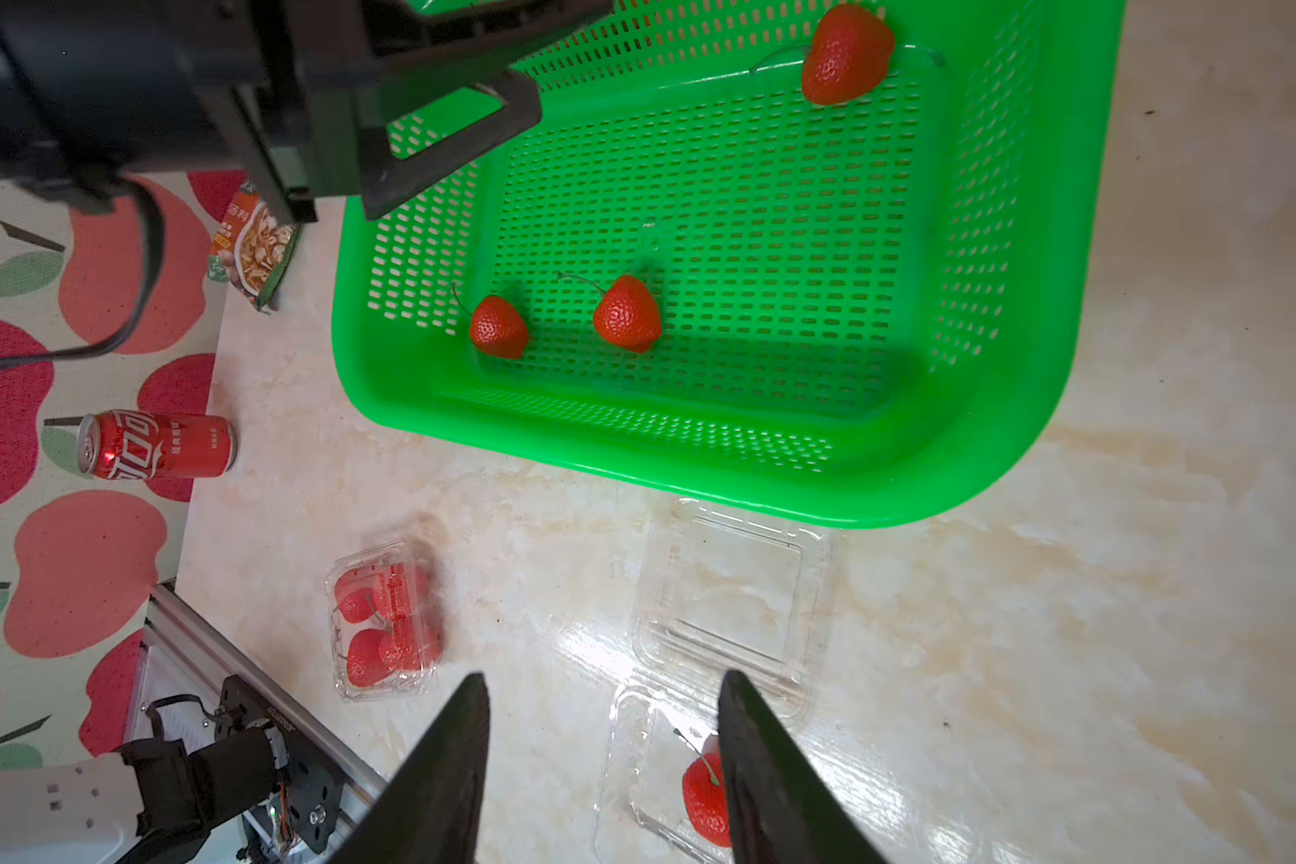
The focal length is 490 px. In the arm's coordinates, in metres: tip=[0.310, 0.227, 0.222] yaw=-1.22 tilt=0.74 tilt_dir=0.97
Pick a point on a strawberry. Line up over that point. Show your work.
Strawberry: pixel (850, 50)
Going straight down, the gripper lands at: (769, 569)
Offset right in the picture ≈ 0.053 m
Offset up in the picture ≈ 0.245 m
Picture right, in the arm's axes = (cos(yaw), sin(yaw)) = (cos(-1.22), sin(-1.22)) = (0.344, -0.939)
Picture up, in the arm's axes = (-sin(yaw), cos(yaw)) = (0.939, 0.344)
Move = offset right × picture right + offset up × picture up = 0.053 × (0.344, -0.939) + 0.245 × (0.939, 0.344) = (0.248, 0.035) m
New position = tip + move = (0.310, 0.227) + (0.248, 0.035) = (0.558, 0.262) m
Length of the move = √(0.248² + 0.035²) = 0.250 m
Lined up to begin with (within 0.02 m)? 0.250 ≥ 0.02, so no
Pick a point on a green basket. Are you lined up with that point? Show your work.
Green basket: pixel (855, 247)
Going straight down, the gripper lands at: (769, 569)
Offset right in the picture ≈ 0.051 m
Offset up in the picture ≈ 0.162 m
Picture right, in the arm's axes = (cos(yaw), sin(yaw)) = (cos(-1.22), sin(-1.22)) = (0.344, -0.939)
Picture up, in the arm's axes = (-sin(yaw), cos(yaw)) = (0.939, 0.344)
Move = offset right × picture right + offset up × picture up = 0.051 × (0.344, -0.939) + 0.162 × (0.939, 0.344) = (0.170, 0.008) m
New position = tip + move = (0.310, 0.227) + (0.170, 0.008) = (0.480, 0.235) m
Length of the move = √(0.170² + 0.008²) = 0.170 m
Lined up (within 0.02 m)? 0.170 ≥ 0.02, so no
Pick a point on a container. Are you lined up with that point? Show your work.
Container: pixel (378, 589)
Going straight down, the gripper lands at: (769, 569)
Offset right in the picture ≈ -0.287 m
Offset up in the picture ≈ -0.032 m
Picture right, in the arm's axes = (cos(yaw), sin(yaw)) = (cos(-1.22), sin(-1.22)) = (0.344, -0.939)
Picture up, in the arm's axes = (-sin(yaw), cos(yaw)) = (0.939, 0.344)
Move = offset right × picture right + offset up × picture up = -0.287 × (0.344, -0.939) + (-0.032) × (0.939, 0.344) = (-0.129, 0.258) m
New position = tip + move = (0.310, 0.227) + (-0.129, 0.258) = (0.181, 0.485) m
Length of the move = √((-0.129)² + 0.258²) = 0.288 m
Lined up (within 0.02 m)? 0.288 ≥ 0.02, so no
